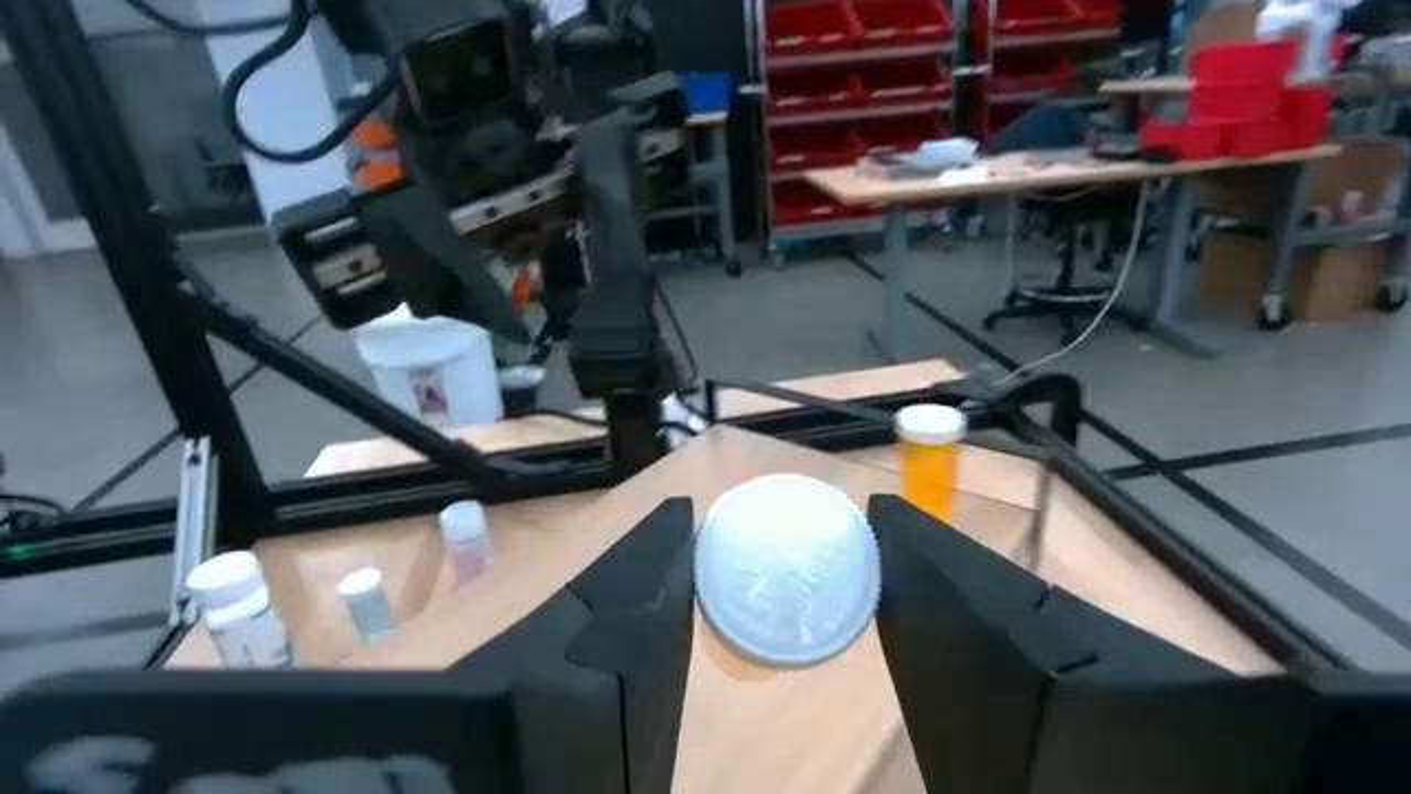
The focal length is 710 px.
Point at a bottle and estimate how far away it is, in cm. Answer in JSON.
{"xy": [228, 585], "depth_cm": 45.4}
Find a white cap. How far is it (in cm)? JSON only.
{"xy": [933, 426], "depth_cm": 29.7}
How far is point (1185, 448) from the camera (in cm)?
218.7
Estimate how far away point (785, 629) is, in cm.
9.3
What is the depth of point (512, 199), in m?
0.310
